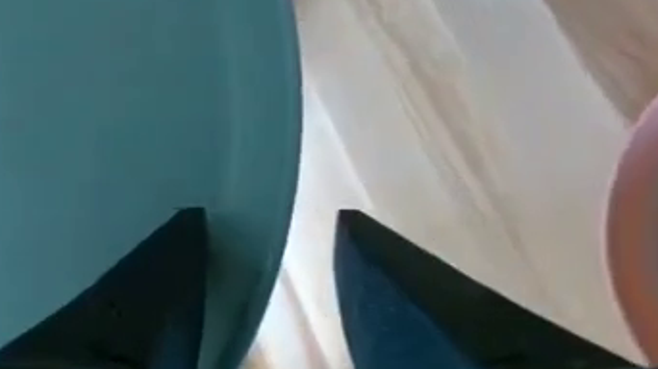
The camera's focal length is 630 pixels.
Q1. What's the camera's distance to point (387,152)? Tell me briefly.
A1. The depth of point (387,152) is 35.8 centimetres.

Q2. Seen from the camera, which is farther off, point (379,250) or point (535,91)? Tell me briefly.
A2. Comparing how far point (379,250) and point (535,91) are from the camera, the farther is point (535,91).

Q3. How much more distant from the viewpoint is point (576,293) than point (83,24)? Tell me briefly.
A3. Point (576,293) is more remote from the camera than point (83,24) by 19.8 centimetres.

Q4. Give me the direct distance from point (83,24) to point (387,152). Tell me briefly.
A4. A straight line from point (83,24) to point (387,152) would be 25.7 centimetres long.

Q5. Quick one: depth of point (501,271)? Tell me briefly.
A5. From the lens, point (501,271) is about 33.2 centimetres away.

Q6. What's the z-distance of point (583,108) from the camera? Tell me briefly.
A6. From where the picture was taken, point (583,108) is about 29.1 centimetres away.

